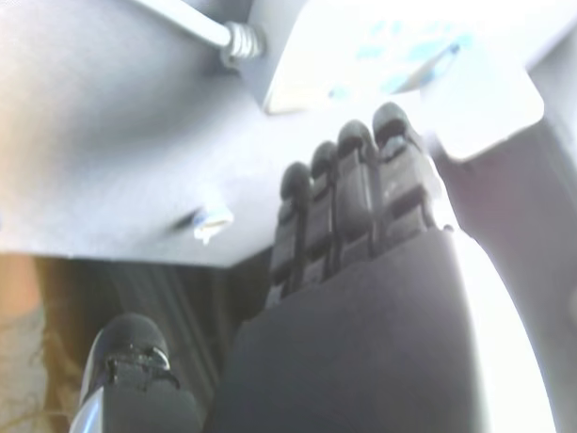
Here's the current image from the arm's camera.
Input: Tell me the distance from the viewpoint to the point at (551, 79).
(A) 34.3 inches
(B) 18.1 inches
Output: (B) 18.1 inches
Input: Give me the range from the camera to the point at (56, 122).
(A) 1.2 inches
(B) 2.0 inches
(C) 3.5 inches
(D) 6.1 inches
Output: (D) 6.1 inches
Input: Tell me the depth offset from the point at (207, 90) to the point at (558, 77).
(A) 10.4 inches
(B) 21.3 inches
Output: (A) 10.4 inches
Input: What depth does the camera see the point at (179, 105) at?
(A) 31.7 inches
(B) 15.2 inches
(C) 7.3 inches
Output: (C) 7.3 inches
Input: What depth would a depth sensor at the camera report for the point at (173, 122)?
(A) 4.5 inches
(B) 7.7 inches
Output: (B) 7.7 inches
